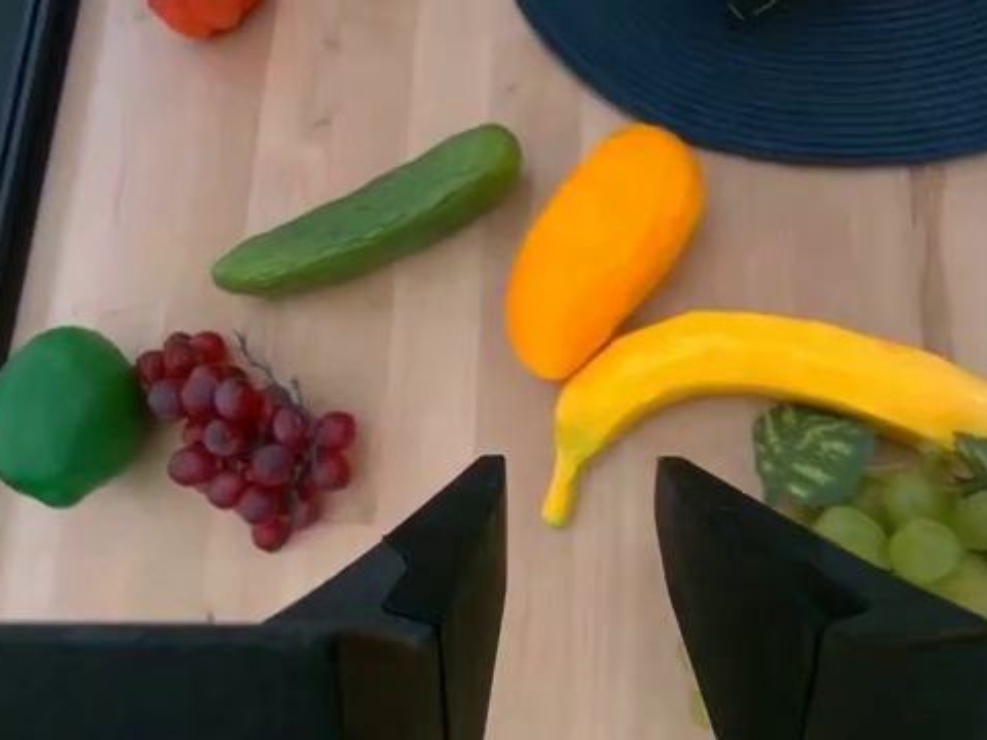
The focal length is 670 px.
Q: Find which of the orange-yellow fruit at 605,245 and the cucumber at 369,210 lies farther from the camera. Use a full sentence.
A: Depth comparison of the orange-yellow fruit at 605,245 and the cucumber at 369,210: the farther is the cucumber.
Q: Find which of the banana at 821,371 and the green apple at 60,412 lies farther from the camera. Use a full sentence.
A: Depth comparison of the banana at 821,371 and the green apple at 60,412: the farther is the green apple.
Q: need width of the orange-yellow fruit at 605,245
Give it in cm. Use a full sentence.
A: From the image, the width of the orange-yellow fruit at 605,245 is estimated at 5.6 cm.
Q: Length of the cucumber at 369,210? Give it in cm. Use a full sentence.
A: Judging from the image, the cucumber at 369,210 is about 15.3 cm long.
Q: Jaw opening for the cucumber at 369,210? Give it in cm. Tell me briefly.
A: The cucumber at 369,210 measures 3.5 cm across.
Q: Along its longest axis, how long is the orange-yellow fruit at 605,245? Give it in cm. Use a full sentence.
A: The estimated length of the orange-yellow fruit at 605,245 is 10.5 cm.
